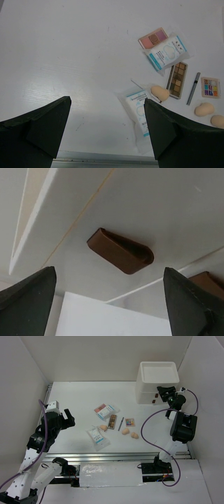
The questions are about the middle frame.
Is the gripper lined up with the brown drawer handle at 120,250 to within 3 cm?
Yes.
